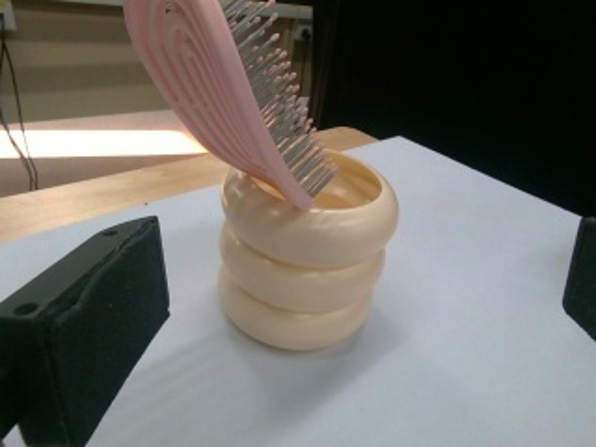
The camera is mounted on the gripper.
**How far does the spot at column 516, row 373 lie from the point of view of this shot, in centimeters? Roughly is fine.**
26 cm

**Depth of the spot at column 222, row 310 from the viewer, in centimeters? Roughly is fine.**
27 cm

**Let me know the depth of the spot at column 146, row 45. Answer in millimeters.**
163 mm

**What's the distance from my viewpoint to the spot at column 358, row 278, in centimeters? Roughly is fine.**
23 cm

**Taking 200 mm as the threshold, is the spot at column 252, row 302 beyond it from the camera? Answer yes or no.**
yes

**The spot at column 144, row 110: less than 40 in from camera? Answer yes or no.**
no

